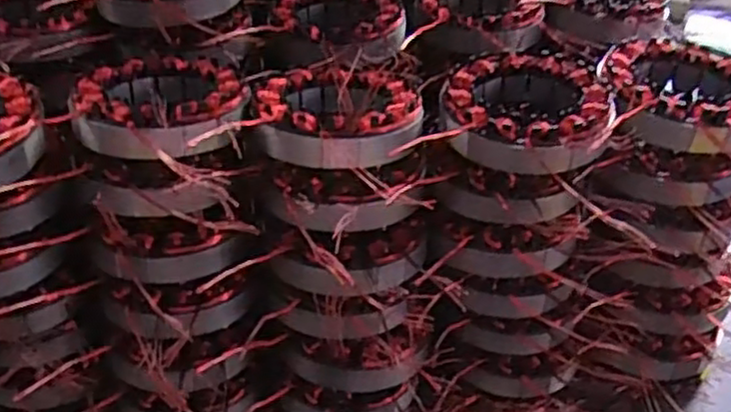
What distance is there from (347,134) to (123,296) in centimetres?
14.6

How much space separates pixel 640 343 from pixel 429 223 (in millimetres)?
164

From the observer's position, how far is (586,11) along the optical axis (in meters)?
0.487

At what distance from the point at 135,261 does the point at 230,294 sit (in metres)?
0.055

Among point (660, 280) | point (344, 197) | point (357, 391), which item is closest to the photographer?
point (344, 197)

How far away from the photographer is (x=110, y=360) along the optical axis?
0.404m

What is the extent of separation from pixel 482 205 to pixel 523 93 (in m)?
0.071

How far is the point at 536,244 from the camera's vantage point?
15.09 inches

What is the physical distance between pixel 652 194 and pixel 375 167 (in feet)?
0.533

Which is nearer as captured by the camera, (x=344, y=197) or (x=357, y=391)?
(x=344, y=197)

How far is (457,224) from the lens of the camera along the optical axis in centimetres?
38.8

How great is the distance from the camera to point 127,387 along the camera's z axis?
407 mm

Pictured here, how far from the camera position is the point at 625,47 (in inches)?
16.52

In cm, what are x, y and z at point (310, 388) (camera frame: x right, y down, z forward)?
(-3.1, 10.3, 41.4)

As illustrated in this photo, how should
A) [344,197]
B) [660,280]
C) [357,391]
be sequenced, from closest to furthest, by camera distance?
[344,197], [357,391], [660,280]

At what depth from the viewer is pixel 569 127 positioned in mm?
356

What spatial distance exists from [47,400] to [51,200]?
4.51 inches

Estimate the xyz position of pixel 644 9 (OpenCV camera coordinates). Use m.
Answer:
(0.187, -0.131, 0.490)

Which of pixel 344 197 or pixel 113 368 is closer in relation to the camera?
pixel 344 197

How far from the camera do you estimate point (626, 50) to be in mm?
417

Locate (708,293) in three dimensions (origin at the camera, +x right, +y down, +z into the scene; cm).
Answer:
(20.7, 5.3, 44.1)

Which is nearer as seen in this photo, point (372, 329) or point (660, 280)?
point (372, 329)

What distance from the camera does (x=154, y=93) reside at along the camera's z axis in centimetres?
39.5
